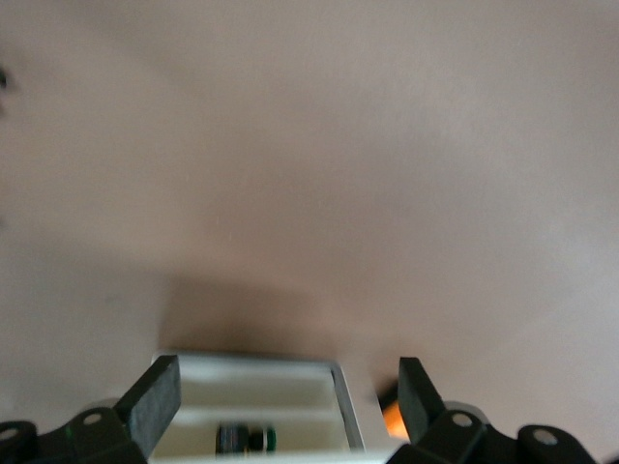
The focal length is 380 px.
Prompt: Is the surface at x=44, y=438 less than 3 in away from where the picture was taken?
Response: no

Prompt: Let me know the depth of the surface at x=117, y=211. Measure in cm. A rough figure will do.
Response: 40 cm

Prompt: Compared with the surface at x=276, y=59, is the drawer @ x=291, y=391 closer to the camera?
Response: no

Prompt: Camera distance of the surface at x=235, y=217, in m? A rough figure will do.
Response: 0.42 m

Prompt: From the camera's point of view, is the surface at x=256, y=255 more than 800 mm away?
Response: no

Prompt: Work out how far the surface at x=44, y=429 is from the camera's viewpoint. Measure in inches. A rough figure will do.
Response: 24 in

